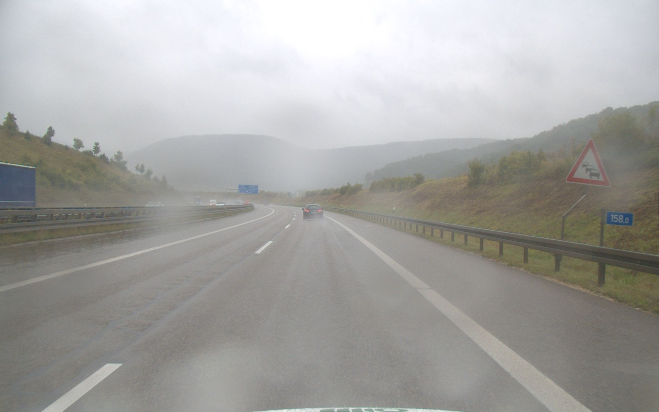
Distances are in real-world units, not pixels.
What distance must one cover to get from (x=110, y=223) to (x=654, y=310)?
81.7 ft

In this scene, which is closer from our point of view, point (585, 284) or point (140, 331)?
point (140, 331)

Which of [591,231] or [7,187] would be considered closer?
[591,231]

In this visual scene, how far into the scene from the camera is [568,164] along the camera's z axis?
11276 mm

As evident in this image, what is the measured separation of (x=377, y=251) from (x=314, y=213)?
101 feet

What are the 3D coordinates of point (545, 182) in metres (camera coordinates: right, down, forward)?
(5.04, -0.46, 13.25)

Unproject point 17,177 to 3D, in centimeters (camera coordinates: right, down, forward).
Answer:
(-2332, -177, 4069)

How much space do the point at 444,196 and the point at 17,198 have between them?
35.4 metres

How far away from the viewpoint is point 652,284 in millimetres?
12404

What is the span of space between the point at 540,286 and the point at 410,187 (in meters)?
66.3

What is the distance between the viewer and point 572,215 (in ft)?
37.2

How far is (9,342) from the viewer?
6053 millimetres

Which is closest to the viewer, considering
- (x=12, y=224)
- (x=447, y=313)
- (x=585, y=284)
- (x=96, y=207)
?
(x=447, y=313)

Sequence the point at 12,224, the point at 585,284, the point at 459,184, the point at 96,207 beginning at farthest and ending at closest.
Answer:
the point at 459,184 > the point at 96,207 > the point at 12,224 > the point at 585,284

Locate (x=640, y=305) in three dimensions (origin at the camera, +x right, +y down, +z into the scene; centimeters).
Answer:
(479, 153, 869)

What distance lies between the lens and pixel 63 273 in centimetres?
1222

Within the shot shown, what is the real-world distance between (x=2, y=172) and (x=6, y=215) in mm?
23779

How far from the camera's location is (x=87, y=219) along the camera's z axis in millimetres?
26583

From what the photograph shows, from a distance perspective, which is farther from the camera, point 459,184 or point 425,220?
point 459,184

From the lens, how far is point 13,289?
32.2ft

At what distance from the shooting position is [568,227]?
445 inches

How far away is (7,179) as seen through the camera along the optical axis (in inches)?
1555

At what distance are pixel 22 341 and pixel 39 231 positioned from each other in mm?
16297
